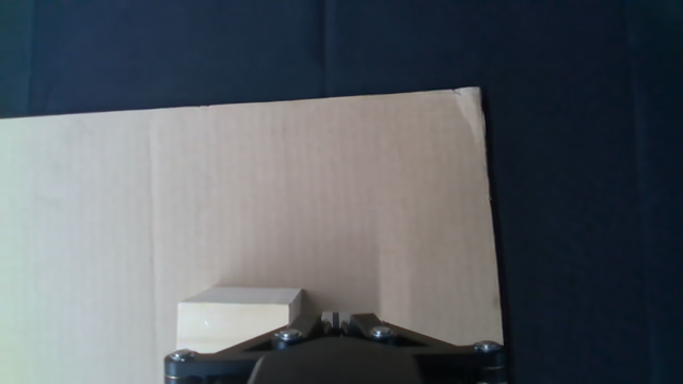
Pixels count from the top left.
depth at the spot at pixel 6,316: 32 cm
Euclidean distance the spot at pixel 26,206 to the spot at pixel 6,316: 7 cm
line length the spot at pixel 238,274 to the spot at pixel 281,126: 10 cm
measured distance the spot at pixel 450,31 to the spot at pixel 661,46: 14 cm
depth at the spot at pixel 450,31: 34 cm
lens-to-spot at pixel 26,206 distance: 33 cm
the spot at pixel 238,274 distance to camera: 32 cm
